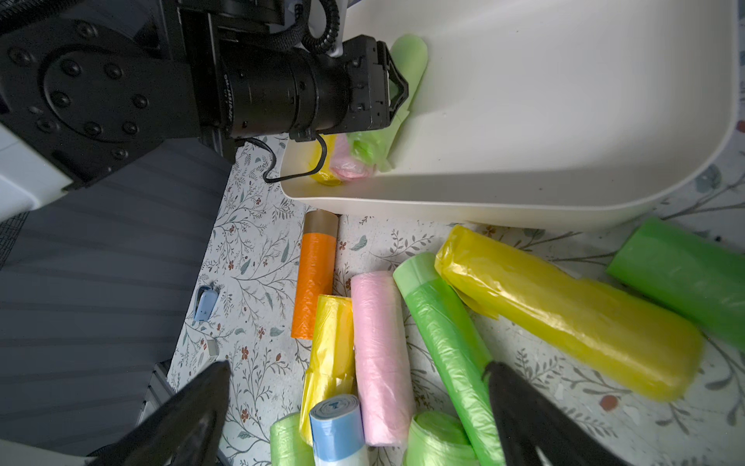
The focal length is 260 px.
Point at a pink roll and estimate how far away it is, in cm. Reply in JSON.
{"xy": [381, 355], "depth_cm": 22.9}
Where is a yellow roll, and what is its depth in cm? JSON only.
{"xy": [627, 337], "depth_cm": 14.7}
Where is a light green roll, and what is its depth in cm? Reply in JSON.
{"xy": [291, 450], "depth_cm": 25.8}
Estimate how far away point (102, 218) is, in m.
0.50
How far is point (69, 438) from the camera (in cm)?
48.8
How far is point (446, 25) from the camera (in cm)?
32.1
